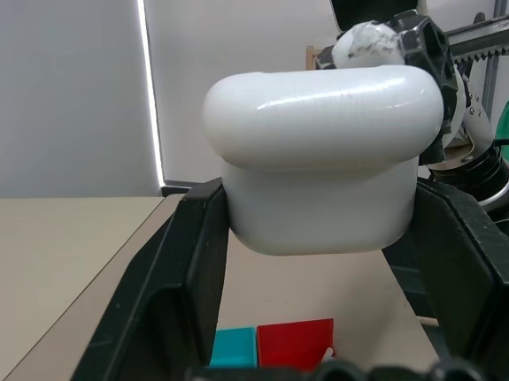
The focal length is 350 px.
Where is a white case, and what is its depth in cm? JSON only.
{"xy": [322, 134], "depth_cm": 7.2}
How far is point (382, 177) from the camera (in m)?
0.084
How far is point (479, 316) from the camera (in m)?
0.063
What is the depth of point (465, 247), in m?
0.066
